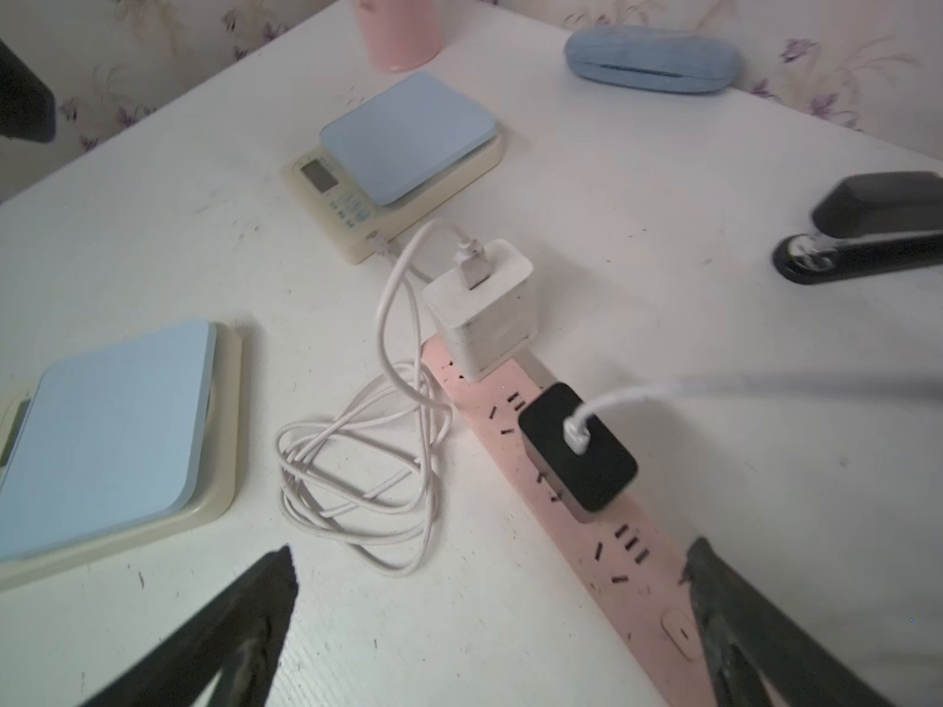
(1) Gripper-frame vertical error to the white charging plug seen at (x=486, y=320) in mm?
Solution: 11 millimeters up
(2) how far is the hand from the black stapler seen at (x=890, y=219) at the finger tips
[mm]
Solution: 296 millimeters
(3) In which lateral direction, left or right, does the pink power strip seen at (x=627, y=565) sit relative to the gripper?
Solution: right
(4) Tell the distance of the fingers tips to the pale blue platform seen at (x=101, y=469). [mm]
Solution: 271 millimeters
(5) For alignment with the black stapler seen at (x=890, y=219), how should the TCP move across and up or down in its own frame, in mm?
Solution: 233 millimeters right, 49 millimeters up
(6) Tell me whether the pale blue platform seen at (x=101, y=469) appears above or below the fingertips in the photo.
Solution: above
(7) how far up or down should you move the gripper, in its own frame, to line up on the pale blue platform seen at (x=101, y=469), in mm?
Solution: 77 millimeters down
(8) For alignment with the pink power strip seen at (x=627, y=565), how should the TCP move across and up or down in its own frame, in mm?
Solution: 66 millimeters right, 78 millimeters down
